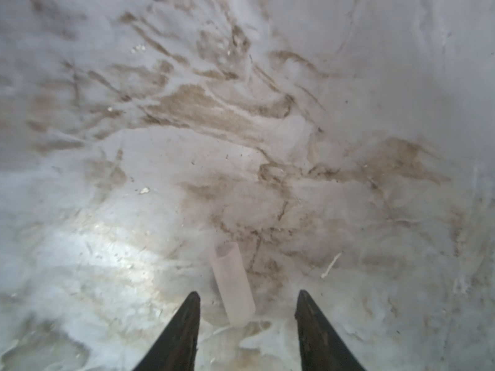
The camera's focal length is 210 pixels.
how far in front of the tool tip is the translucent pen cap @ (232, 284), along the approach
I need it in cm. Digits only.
1.5

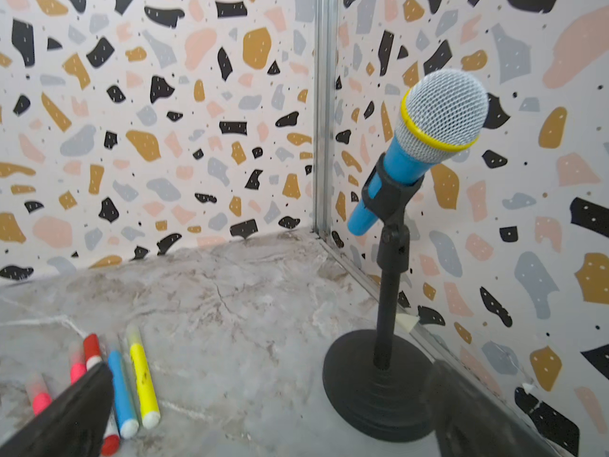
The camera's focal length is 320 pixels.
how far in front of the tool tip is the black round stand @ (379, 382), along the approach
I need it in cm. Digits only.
13.6

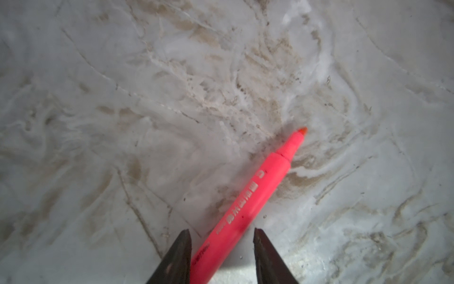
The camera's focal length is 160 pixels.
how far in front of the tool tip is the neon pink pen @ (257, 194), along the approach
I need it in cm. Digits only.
1.0

